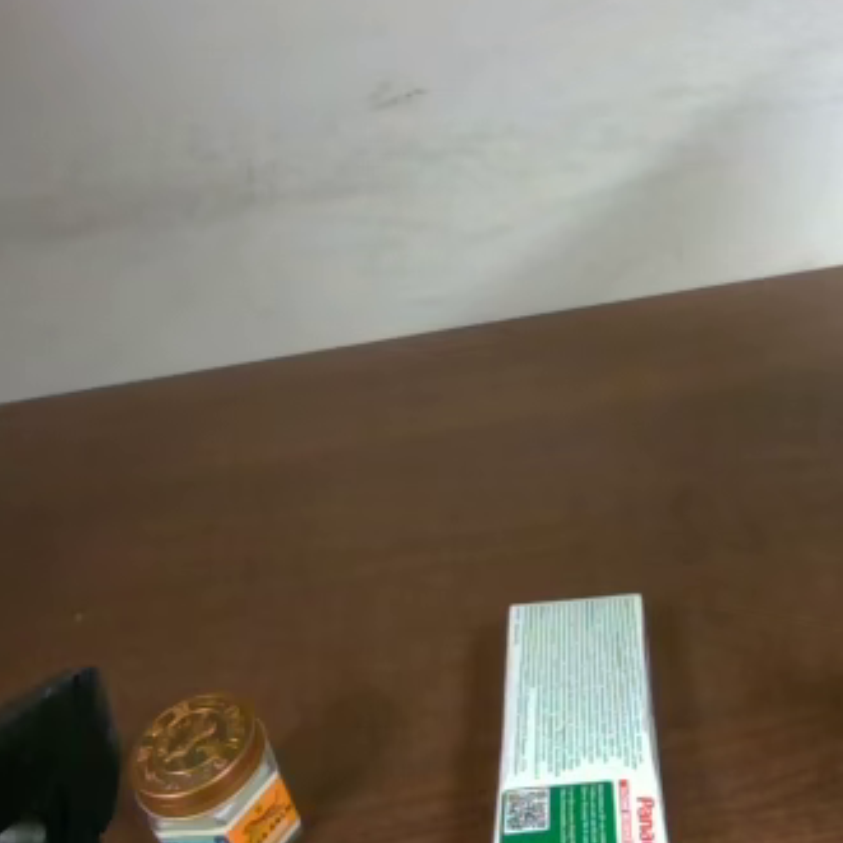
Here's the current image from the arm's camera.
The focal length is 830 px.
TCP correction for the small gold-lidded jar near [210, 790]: Left 9.0 cm, down 13.0 cm.
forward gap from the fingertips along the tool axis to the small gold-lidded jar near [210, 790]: 9.5 cm.
